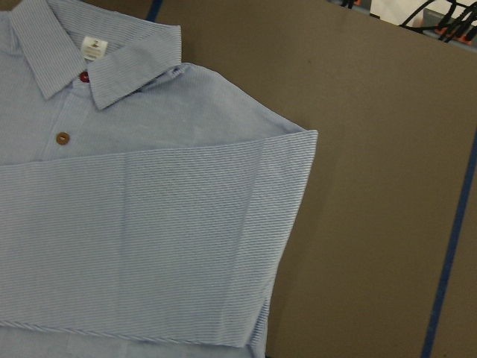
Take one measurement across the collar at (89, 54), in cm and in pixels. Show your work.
Actual span ≈ 15.8 cm
Edge pixels: (18, 41), (165, 69)
Apparent span = sqrt((165 - 18)^2 + (69 - 41)^2) = 150 px
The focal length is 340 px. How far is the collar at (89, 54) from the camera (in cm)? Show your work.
Depth = focal length * actual span / apparent span = 340 * 15.8 / 150 = 35.8 cm
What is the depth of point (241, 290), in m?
0.340
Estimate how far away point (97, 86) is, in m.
0.361
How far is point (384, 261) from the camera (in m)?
0.366
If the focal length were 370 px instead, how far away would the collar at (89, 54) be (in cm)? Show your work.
Depth = focal length * actual span / apparent span = 370 * 15.8 / 150 = 39.0 cm
